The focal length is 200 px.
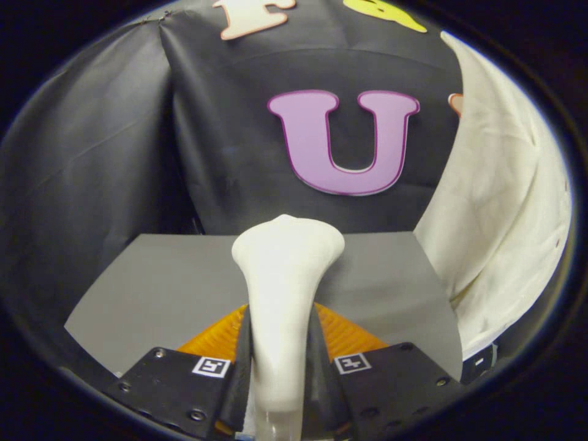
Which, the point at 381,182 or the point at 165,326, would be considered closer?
the point at 165,326

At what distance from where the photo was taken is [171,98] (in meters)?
0.367

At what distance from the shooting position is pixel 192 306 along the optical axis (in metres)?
0.203

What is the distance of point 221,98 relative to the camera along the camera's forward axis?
1.384 ft

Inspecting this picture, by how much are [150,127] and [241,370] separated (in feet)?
1.932

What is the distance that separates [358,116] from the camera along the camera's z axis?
0.409 m

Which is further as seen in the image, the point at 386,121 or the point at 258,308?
the point at 386,121

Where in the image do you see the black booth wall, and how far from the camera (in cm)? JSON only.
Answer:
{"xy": [230, 153], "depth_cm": 52.1}

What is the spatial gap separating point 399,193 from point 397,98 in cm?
29.6

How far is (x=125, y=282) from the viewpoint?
0.235 meters

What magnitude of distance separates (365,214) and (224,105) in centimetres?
53.1

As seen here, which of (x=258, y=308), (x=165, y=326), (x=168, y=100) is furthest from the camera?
(x=168, y=100)

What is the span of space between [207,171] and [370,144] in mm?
457

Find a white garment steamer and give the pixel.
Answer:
(282,288)

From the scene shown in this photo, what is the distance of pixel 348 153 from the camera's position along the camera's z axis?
1.548 ft

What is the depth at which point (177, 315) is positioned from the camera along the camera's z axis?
189mm

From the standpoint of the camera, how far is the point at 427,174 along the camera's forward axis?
1.468ft

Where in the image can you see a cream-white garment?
[500,208]

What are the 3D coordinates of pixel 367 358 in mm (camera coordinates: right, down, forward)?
(33, 67, 62)

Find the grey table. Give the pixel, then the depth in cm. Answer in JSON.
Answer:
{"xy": [157, 288], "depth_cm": 22.9}

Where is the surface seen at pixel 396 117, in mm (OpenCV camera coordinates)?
(253, -291, 381)
